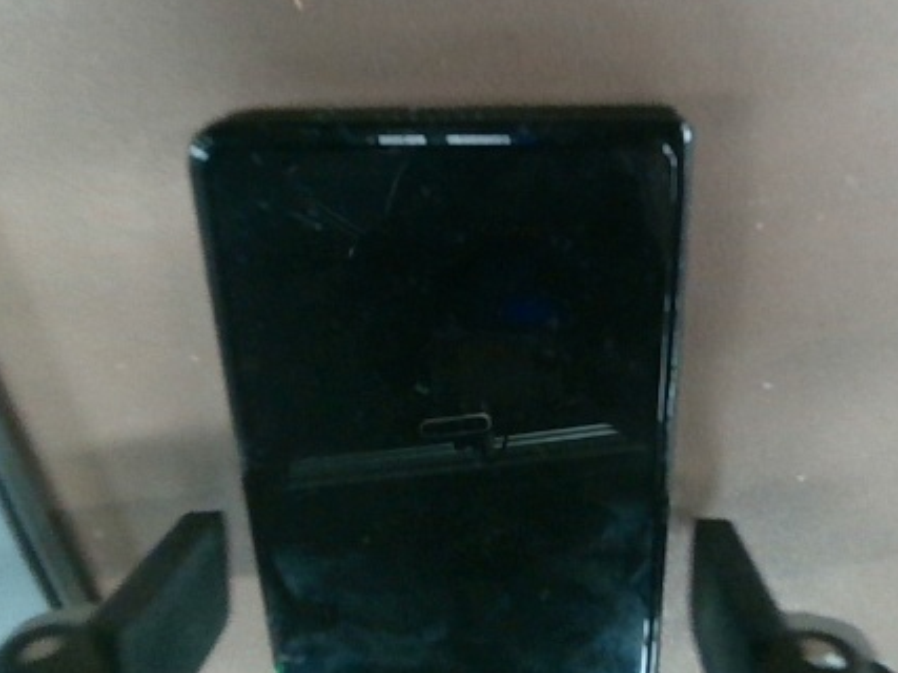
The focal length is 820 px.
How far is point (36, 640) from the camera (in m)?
0.11
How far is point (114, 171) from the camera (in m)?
0.12
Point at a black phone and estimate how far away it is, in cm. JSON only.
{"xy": [444, 366], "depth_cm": 12.1}
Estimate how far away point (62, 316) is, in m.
0.13
